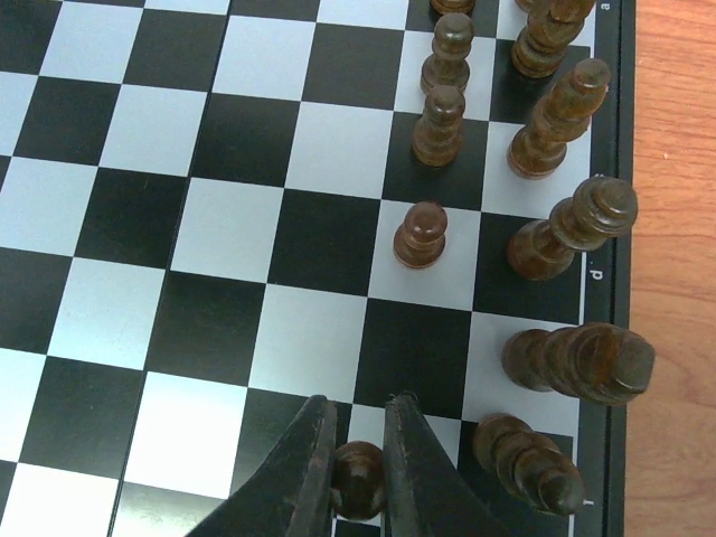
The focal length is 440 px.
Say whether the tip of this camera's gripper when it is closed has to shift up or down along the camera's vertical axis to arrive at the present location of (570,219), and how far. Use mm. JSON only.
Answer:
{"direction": "up", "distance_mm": 45}

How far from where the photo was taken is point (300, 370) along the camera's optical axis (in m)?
0.131

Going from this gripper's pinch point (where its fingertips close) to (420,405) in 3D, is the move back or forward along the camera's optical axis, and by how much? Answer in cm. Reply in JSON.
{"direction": "forward", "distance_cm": 3.2}

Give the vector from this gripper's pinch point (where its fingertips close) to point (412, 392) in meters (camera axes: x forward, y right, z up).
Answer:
(0.033, 0.015, -0.003)

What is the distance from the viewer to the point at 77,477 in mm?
128

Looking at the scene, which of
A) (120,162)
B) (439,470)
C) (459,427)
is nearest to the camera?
(439,470)

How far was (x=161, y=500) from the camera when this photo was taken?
0.413 ft

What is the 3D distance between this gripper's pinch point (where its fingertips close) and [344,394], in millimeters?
34

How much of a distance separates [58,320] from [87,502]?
0.056 metres

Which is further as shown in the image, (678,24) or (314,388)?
(678,24)

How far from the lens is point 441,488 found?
5.7 cm

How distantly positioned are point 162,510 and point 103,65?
0.494 ft

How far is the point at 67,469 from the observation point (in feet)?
0.423

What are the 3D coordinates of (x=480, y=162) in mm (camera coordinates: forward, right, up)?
(142, 39, 34)

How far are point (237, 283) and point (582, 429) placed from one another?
11.0 centimetres

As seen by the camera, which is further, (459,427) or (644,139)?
(644,139)

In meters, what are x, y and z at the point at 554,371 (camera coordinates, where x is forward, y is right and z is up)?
(0.094, 0.042, -0.022)

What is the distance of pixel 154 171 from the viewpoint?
14.6 centimetres

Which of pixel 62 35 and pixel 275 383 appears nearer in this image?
pixel 275 383

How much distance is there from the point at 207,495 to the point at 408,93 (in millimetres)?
140

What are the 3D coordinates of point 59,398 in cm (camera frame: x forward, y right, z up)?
(13.3, -9.2, -4.0)

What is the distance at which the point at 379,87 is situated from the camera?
149 mm

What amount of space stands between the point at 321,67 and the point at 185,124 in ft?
0.167

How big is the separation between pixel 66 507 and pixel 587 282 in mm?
168

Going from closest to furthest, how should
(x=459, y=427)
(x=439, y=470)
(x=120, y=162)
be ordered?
1. (x=439, y=470)
2. (x=459, y=427)
3. (x=120, y=162)

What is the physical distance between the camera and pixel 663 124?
0.159 m

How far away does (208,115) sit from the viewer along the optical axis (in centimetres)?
15.0
